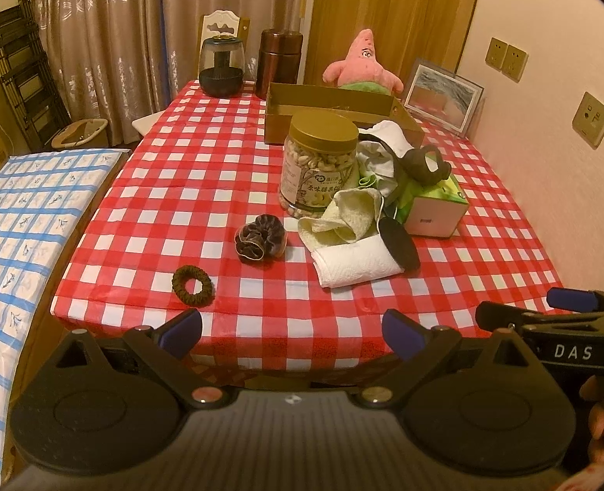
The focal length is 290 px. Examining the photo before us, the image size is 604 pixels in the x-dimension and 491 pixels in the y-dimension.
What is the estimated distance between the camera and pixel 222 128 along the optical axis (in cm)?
57.2

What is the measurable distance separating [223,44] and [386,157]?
52.6 cm

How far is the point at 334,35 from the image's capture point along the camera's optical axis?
2.231 ft

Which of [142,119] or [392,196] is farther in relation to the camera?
[142,119]

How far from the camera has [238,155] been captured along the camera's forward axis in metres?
0.509

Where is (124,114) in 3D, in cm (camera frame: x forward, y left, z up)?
(158.3, 122.6, 90.4)

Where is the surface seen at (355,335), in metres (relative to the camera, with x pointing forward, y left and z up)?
(0.303, -0.059, -0.098)

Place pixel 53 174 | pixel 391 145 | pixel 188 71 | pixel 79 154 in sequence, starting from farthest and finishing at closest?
pixel 188 71, pixel 79 154, pixel 53 174, pixel 391 145

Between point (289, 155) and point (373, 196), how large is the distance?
0.398ft

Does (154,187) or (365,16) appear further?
(365,16)

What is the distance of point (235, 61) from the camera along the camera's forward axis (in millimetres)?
642

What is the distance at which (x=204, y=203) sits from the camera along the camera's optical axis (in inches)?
16.40

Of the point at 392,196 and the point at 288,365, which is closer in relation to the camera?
the point at 288,365

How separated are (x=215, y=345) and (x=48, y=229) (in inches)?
31.60

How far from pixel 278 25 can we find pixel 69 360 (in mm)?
1733

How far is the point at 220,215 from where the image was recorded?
15.90 inches

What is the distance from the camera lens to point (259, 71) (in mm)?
655

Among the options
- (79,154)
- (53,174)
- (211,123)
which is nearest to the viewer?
(211,123)

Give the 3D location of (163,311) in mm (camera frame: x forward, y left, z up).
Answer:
(294, 155, -74)

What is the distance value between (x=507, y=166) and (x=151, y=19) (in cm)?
179.8

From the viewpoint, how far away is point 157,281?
12.53 inches

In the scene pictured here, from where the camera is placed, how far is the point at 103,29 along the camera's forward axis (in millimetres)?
1078

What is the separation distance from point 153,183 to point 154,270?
0.182m
